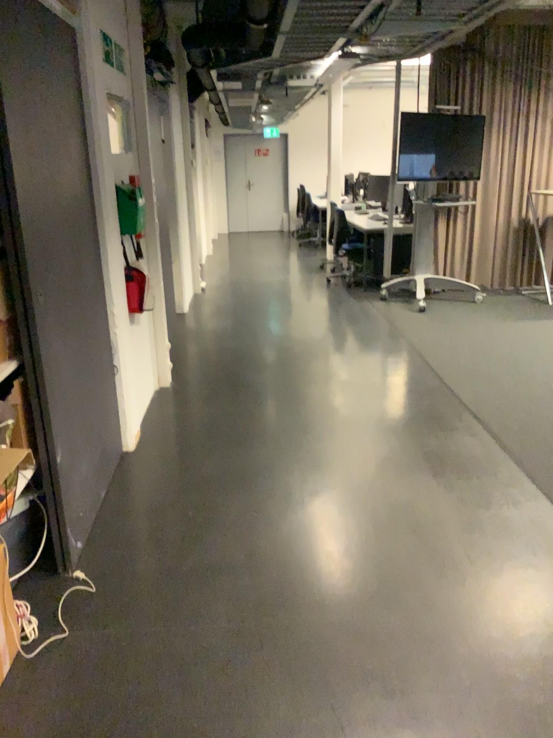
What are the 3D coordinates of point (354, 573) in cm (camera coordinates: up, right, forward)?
(-80, 30, 232)

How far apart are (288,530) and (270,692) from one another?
2.76ft

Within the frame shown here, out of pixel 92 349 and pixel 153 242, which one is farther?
pixel 153 242

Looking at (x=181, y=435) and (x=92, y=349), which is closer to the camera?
(x=92, y=349)

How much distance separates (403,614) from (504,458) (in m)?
1.37

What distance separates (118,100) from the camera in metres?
3.14

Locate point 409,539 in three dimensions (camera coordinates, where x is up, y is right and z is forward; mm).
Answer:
(-732, 549, 2531)

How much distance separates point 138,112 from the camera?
3.52 metres

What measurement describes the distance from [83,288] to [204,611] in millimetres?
1354

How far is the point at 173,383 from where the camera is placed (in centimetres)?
443

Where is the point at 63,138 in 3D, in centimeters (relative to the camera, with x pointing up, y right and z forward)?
(85, -81, 236)

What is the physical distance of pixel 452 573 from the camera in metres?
2.31

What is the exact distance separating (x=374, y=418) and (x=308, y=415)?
0.41m

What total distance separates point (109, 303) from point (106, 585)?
131 cm

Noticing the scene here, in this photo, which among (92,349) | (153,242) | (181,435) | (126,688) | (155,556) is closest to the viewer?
(126,688)

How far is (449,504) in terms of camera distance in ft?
9.12

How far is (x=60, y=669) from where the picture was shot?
6.24 ft

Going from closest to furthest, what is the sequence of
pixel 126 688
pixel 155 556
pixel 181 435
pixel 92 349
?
pixel 126 688 < pixel 155 556 < pixel 92 349 < pixel 181 435

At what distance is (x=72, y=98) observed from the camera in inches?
96.7

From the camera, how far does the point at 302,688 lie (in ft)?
5.95

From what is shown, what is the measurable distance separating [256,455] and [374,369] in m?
1.65

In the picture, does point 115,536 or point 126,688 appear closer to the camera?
point 126,688

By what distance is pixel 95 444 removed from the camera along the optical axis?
8.67 ft
